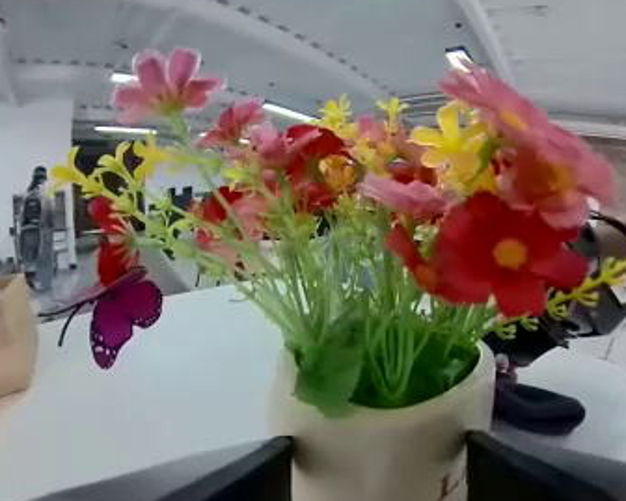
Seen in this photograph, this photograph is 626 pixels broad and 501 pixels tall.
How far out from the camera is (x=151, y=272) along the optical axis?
97.4 cm

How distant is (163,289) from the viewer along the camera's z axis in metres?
0.967

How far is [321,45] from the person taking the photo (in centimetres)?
312.6

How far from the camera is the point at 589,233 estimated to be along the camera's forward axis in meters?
0.155

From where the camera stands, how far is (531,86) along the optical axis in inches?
109.89

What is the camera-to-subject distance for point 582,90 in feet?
7.729

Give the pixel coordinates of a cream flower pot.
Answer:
(388, 429)

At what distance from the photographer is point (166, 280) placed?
0.983m

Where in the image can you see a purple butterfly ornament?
[125, 313]
